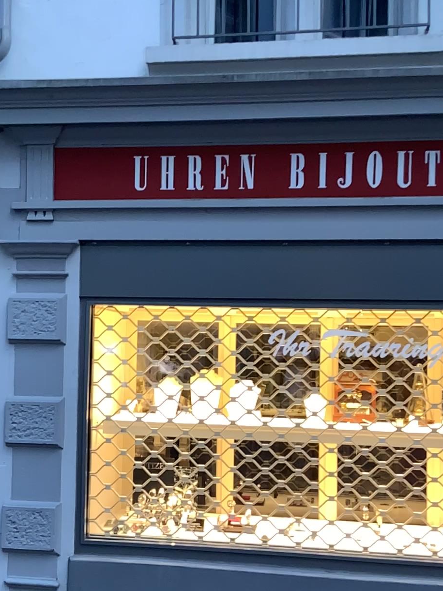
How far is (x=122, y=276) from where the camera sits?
13.2ft

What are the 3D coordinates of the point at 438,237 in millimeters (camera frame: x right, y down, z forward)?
(1057, -283, 3841)

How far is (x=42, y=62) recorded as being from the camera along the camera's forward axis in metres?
4.11

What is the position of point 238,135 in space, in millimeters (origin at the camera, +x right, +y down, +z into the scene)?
(85, -798, 3916)

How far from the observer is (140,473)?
13.4 ft

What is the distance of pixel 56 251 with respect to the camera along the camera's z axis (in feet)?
13.3

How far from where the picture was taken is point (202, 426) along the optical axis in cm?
402

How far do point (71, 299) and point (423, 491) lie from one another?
6.70 ft

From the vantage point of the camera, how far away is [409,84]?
12.1 feet

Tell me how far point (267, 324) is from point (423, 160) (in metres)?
1.10

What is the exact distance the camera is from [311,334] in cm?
397

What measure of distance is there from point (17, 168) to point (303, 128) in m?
1.50

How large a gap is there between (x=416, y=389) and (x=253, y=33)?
2034 millimetres

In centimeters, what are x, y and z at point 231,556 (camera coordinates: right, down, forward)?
(5, 132, 387)

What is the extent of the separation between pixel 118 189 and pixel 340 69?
1.24 meters

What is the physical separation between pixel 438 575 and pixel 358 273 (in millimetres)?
1511

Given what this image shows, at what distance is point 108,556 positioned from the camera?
3889 mm

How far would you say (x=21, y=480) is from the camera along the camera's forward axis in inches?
157
